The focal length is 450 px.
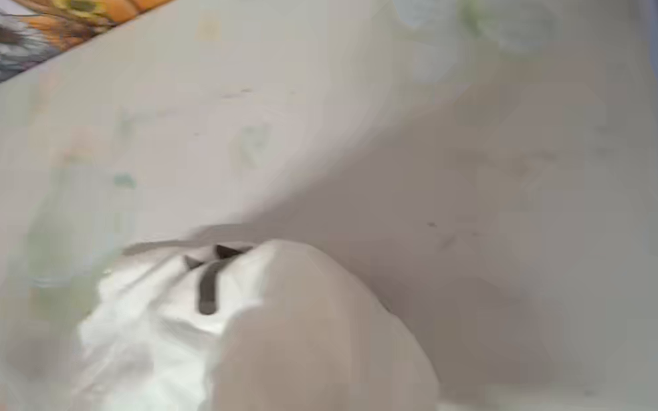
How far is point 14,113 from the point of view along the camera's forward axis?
0.634m

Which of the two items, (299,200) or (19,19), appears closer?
(299,200)

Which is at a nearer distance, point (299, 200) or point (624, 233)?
point (624, 233)

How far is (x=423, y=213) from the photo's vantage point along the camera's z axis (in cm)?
31.7

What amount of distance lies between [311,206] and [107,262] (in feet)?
0.867

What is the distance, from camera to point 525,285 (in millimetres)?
286

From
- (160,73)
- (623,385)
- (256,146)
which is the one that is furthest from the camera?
(160,73)

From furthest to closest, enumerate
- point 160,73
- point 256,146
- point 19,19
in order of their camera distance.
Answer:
point 19,19 → point 160,73 → point 256,146

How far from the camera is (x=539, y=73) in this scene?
29.7 centimetres

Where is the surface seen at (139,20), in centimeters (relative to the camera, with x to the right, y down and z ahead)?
(-23.1, -20.9, 50.4)

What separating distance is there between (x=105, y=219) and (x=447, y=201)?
0.376m

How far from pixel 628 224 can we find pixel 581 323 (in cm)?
5.5

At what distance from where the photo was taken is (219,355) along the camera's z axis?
8.5 cm

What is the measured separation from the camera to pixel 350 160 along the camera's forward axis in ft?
1.140

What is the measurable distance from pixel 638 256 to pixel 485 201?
0.250 feet

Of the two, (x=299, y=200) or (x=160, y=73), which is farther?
(x=160, y=73)

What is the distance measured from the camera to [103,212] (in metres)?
0.486

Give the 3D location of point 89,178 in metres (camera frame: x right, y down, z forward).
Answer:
(-0.296, -0.030, 0.510)

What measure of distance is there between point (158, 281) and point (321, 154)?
19.5 centimetres

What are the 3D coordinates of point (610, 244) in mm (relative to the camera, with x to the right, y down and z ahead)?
(145, 19, 270)

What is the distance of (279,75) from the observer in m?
0.391

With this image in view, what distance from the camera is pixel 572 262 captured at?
27.7 cm

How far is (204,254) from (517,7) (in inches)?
11.63
